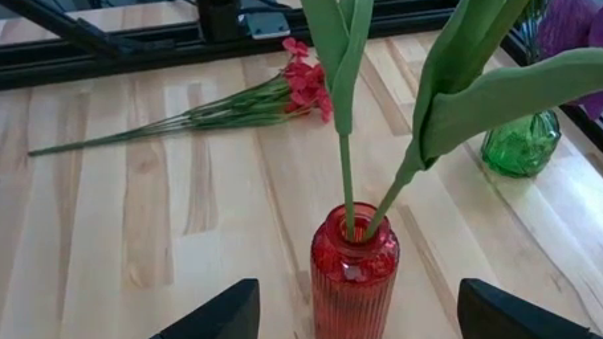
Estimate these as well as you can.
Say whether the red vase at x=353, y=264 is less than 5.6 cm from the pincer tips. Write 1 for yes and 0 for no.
0
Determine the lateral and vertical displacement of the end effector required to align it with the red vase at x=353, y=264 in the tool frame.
right: 0.2 cm, then down: 4.6 cm
